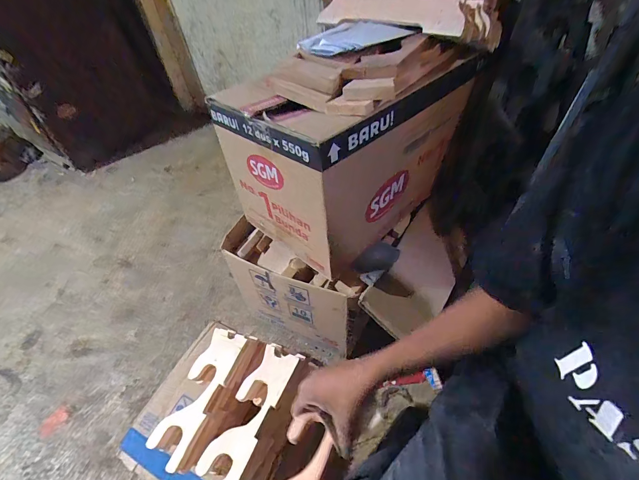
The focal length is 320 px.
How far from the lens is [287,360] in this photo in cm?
58.0

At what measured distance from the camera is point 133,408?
71.2 cm

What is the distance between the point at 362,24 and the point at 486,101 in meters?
0.25

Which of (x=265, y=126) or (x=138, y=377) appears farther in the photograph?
(x=138, y=377)

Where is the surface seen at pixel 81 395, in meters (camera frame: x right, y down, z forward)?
(-0.548, 0.357, 0.738)

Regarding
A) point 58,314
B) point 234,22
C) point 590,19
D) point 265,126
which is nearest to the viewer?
point 265,126

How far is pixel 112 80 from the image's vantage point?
1.38 meters

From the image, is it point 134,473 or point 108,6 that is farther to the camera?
point 108,6

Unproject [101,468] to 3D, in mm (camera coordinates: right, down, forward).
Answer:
(-436, 456, 641)

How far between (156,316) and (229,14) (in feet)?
3.24

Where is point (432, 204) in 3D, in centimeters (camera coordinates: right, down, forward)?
(22.8, -7.2, 64.6)

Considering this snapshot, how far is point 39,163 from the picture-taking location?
143.1cm

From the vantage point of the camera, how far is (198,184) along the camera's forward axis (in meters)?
1.20

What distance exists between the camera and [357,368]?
41.5cm

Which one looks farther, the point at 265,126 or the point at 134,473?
the point at 134,473

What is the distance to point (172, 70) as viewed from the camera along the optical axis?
1331mm

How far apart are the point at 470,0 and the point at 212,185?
37.05 inches

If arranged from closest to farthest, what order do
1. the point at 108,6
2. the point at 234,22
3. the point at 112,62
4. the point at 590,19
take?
the point at 590,19, the point at 234,22, the point at 108,6, the point at 112,62

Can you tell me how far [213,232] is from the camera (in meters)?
1.03

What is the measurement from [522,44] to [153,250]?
1.04m

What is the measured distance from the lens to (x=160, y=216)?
1.12 meters

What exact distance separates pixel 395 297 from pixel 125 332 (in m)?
0.69

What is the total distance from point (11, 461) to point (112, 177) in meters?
0.97
